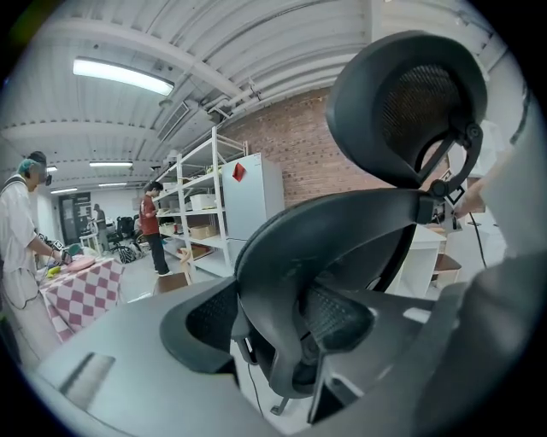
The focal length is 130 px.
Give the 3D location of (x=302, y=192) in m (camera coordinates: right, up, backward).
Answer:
(0.409, 0.308, -1.595)

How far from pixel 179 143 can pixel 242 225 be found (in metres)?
2.673

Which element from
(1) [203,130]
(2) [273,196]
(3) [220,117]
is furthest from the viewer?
(1) [203,130]

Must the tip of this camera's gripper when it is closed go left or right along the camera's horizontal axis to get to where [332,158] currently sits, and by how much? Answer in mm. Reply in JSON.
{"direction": "right", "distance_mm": 723}

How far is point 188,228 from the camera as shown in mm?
1931

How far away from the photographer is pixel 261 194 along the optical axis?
1.187 m

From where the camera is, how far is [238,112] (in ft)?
5.329

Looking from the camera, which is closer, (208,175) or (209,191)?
(208,175)

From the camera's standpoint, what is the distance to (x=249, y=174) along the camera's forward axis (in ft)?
3.931

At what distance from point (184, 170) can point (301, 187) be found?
2.229 meters

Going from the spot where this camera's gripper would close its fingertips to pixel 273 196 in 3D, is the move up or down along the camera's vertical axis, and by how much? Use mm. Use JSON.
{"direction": "up", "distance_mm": 267}

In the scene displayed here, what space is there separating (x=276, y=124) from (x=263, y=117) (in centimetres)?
28.4

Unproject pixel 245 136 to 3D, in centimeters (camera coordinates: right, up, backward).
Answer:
(-40.4, 129.3, -187.4)

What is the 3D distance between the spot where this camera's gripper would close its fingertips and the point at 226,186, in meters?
1.384

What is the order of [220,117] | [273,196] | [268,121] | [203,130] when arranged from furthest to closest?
[203,130] > [220,117] > [268,121] > [273,196]

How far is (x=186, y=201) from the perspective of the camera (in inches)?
88.93

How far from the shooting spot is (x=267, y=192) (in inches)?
49.25

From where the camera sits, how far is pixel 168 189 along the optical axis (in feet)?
6.912

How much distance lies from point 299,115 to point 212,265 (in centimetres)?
251.6

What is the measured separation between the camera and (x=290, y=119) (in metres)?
1.505

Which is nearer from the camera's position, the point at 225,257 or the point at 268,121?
the point at 225,257

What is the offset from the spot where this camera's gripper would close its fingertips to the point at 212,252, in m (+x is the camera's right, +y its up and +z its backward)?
(-1.145, -0.643, -2.233)

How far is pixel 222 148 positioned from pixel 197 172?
1144 mm

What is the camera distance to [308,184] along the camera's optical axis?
155.0 cm

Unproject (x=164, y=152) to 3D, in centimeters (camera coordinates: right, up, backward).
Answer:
(-312.2, 189.8, -292.0)

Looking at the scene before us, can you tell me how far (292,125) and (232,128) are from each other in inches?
44.30

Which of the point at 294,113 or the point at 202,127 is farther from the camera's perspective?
the point at 202,127
